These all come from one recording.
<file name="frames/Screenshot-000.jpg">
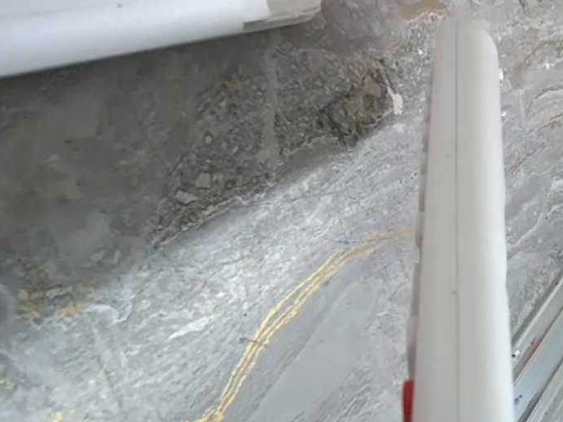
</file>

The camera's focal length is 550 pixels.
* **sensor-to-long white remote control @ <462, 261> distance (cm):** 9.6
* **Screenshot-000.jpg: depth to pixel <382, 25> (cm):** 22.0
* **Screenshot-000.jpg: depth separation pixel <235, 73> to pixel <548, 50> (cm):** 9.2
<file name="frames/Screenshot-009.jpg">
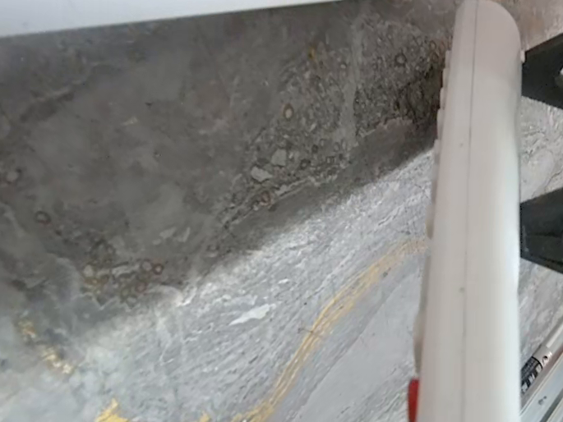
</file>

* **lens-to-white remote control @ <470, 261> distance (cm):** 9.5
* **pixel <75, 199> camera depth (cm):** 14.1
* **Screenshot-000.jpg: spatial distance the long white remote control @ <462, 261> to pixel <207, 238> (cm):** 10.8
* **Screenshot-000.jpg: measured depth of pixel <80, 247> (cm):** 17.3
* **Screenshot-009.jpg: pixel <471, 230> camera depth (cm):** 10.0
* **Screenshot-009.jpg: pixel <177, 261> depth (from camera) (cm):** 15.5
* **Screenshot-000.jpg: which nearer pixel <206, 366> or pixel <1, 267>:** pixel <1, 267>
